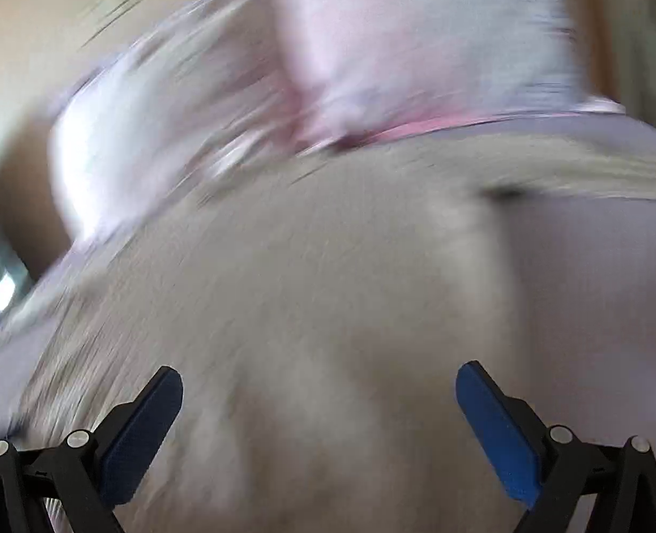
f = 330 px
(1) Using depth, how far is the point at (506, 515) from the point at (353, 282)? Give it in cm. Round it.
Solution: 16 cm
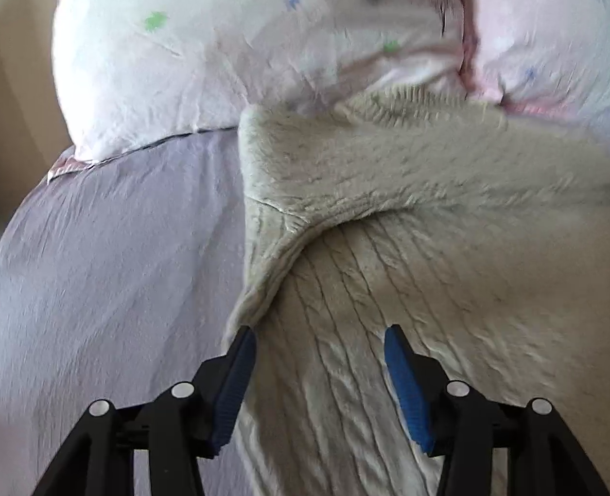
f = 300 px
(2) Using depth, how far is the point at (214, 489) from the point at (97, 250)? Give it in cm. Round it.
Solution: 18 cm
